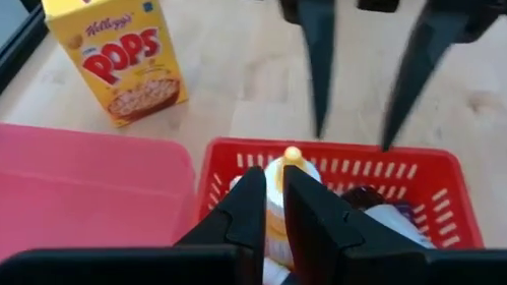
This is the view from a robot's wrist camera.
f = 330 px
[request] need to line the fingers up with the red basket at (421, 177), which way, left or right?
[reply] Right
[request] What's the range from the camera to the red basket at (421, 177)? Round it.
[reply] Approx. 21 centimeters
[request] What is the vertical displacement of the red basket at (421, 177) from the gripper axis in the gripper's frame? Round it.
[reply] Down by 5 centimeters
